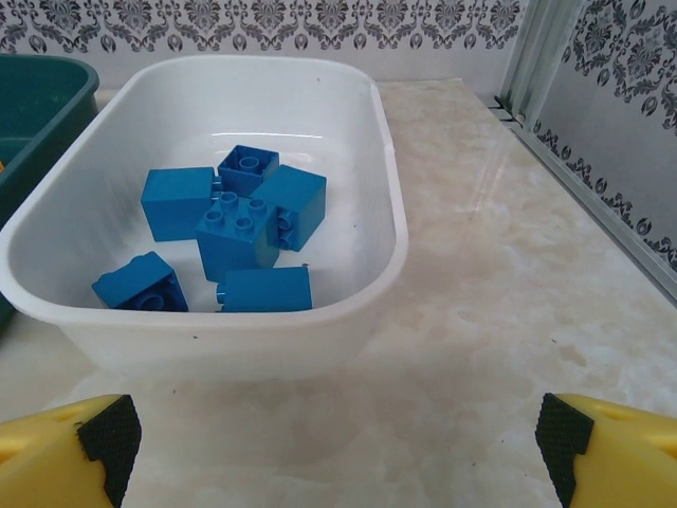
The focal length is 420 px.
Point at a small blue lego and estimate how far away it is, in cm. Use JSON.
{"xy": [273, 290], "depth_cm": 18.9}
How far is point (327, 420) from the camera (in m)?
0.182
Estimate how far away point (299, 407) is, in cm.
18.6
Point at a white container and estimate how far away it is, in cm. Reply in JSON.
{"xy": [180, 115], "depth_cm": 31.2}
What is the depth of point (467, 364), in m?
0.206
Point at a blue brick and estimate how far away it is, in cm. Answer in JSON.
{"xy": [236, 235], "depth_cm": 20.5}
